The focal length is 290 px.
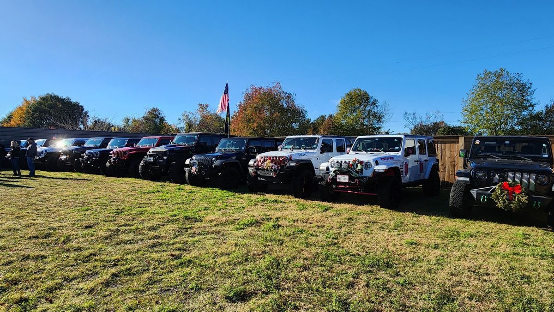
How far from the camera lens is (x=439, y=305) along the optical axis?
2621 mm

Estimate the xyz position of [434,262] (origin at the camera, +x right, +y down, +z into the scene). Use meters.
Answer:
(1.95, 1.31, 3.57)

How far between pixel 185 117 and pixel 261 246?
46635 millimetres

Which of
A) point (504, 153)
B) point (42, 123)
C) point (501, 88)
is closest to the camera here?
point (504, 153)

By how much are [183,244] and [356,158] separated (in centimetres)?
412

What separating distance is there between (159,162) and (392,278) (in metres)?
9.16

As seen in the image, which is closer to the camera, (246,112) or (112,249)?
(112,249)

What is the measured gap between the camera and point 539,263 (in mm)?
3543

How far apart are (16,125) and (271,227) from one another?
218ft

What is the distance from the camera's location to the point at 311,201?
7.32m

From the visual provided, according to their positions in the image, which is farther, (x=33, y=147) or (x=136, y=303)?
(x=33, y=147)

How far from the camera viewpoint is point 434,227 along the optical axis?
5.08 meters

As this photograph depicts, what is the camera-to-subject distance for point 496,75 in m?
25.4

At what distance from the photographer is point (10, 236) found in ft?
14.7

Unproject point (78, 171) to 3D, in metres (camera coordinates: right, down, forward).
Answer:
(-9.56, 0.77, 13.94)

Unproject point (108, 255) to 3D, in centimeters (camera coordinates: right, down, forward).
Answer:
(-220, 130, 377)

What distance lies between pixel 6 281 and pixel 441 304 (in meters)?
4.35

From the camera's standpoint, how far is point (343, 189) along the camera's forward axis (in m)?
6.70

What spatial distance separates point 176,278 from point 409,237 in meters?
3.45

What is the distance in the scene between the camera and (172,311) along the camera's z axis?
8.30ft

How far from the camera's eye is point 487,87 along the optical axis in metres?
25.8

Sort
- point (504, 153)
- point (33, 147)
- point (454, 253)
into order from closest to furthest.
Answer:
point (454, 253) → point (504, 153) → point (33, 147)

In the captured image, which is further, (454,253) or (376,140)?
(376,140)
